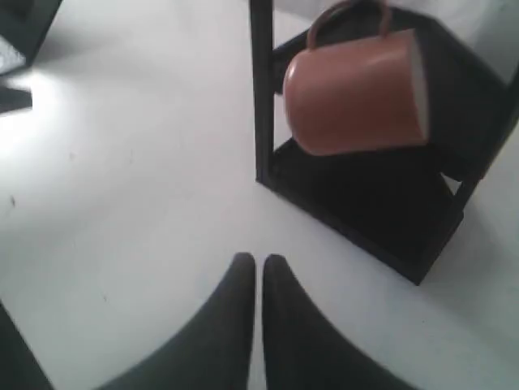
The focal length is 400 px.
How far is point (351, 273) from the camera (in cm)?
42.6
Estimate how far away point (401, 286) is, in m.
0.41
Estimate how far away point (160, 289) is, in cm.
41.4
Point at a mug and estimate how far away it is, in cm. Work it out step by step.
Location: (355, 93)
Edge pixels: (284, 83), (423, 68)
Size in the image = √((423 - 284)² + (83 - 68)²) = 140 px
Real size ≈ 9.9 cm
Distance from the camera = focal length · real size / size in the image = 400 · 9.9 / 140 = 28.3 cm
